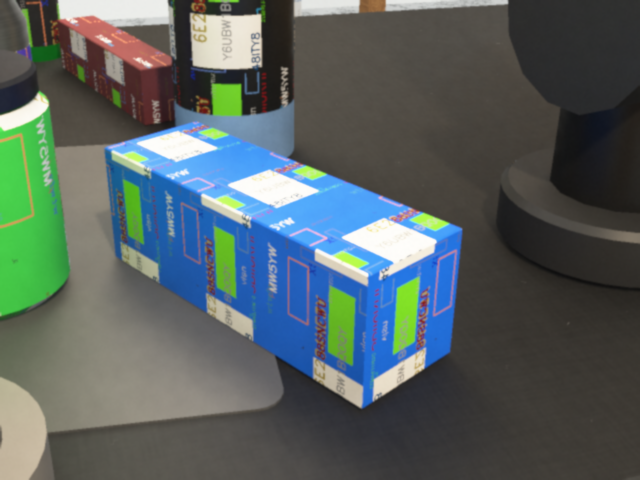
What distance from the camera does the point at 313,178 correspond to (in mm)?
431

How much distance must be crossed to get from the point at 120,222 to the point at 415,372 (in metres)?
0.188

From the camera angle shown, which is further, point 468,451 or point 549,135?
point 549,135

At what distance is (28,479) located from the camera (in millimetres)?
301

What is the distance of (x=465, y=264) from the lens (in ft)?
1.633

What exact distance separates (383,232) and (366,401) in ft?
0.243

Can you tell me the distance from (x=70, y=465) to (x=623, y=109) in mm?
326

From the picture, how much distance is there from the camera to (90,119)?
70.8cm

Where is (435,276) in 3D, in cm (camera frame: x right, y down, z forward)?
(5.1, 1.6, 38.2)

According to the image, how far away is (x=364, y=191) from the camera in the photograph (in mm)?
418

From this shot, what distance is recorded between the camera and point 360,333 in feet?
1.181

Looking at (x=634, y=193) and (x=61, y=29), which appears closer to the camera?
(x=634, y=193)

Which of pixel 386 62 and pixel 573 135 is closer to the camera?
pixel 573 135

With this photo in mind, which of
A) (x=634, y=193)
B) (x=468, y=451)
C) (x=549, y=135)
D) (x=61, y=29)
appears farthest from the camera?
(x=61, y=29)

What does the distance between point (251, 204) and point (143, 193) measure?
7.7cm

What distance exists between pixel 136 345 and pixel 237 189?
0.090m

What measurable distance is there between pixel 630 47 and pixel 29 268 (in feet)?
1.029

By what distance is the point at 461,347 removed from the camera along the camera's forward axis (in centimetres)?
42.2

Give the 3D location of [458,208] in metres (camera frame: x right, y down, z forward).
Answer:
(0.091, -0.021, 0.565)

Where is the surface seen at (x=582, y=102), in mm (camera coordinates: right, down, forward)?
(137, -72, 451)

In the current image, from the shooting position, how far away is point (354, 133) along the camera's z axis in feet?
2.258

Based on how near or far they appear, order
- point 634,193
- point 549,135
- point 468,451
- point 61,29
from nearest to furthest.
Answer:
1. point 468,451
2. point 634,193
3. point 549,135
4. point 61,29

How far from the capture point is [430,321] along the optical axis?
392mm
